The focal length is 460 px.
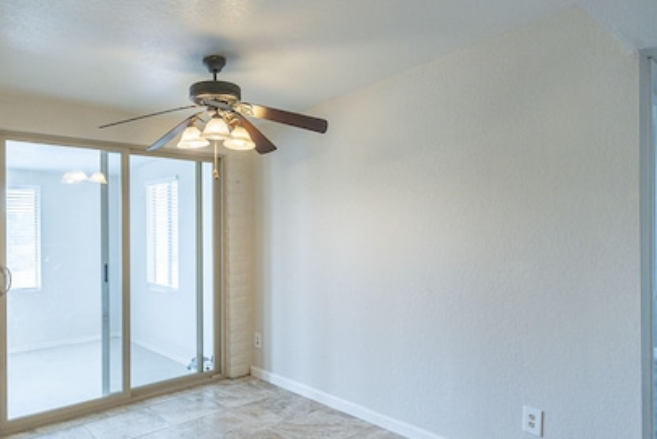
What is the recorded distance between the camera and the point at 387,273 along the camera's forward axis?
3.06 metres

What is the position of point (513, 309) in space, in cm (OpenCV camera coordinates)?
(95, 47, 247)

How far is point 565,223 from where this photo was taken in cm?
230

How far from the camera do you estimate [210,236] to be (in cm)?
408

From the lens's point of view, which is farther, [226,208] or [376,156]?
[226,208]

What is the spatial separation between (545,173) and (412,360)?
1357 mm

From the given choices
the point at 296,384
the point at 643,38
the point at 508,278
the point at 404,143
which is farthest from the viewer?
the point at 296,384

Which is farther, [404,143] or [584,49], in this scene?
[404,143]

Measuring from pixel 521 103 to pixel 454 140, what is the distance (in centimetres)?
40

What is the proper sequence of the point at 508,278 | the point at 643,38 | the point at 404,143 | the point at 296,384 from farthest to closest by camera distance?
the point at 296,384, the point at 404,143, the point at 508,278, the point at 643,38

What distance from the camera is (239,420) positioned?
3.18 meters

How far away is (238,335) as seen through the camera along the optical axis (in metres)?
4.14

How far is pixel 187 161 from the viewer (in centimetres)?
398

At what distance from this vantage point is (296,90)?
3201mm

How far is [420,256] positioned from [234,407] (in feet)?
6.02

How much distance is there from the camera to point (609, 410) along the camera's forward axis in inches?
84.9

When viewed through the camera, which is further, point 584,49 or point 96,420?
point 96,420

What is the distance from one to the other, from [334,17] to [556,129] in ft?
3.93

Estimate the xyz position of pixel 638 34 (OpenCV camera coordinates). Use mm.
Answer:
(1244, -744, 1988)

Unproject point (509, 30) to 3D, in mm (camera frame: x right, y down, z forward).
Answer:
(899, -948, 2416)

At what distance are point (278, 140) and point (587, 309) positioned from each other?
2.60 metres

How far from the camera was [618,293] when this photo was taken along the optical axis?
214 centimetres

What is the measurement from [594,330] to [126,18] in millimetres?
2579
